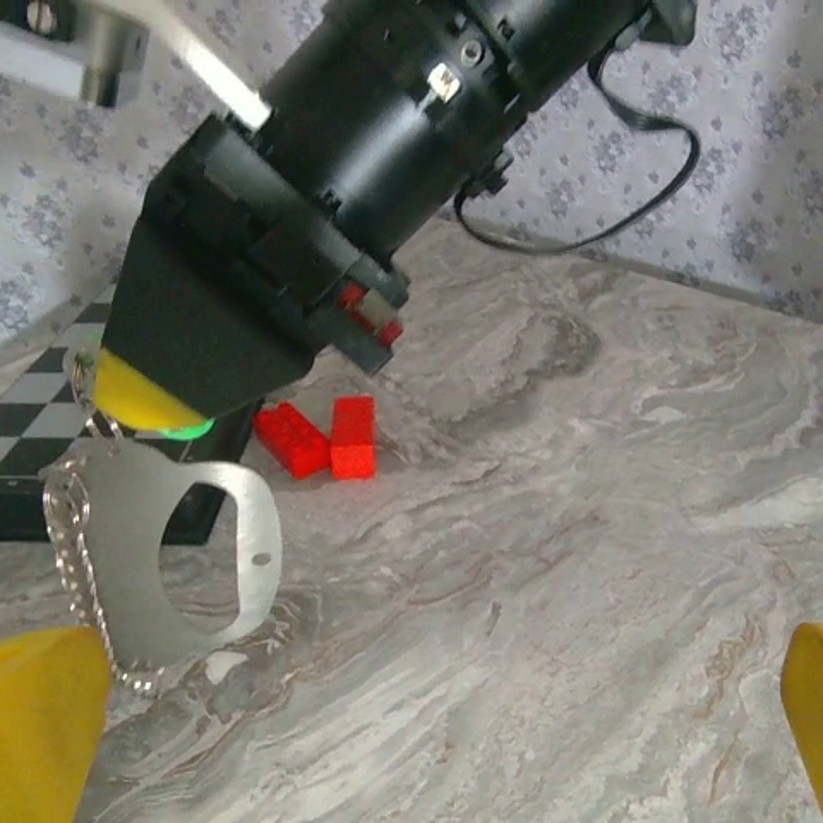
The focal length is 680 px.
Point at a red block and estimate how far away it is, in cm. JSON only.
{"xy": [285, 432], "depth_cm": 48.3}
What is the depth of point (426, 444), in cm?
50.3
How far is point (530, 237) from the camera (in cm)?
90.7
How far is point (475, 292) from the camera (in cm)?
70.4
